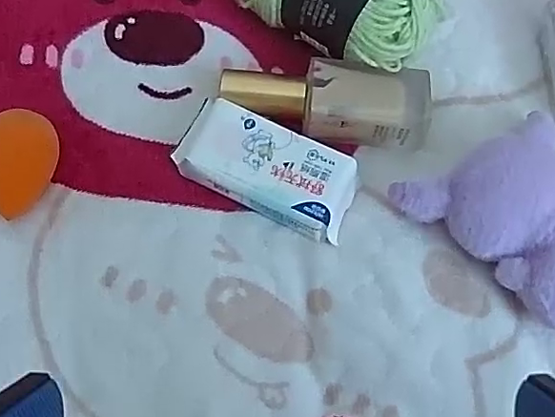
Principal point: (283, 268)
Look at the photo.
1. x, y, z in millimetres of the purple plush toy relative to the camera (x forward, y left, z up)?
(328, -109, 5)
2. camera frame is x forward, y left, z up. where is the small white wipes packet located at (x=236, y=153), in millimetres?
(347, 23, 30)
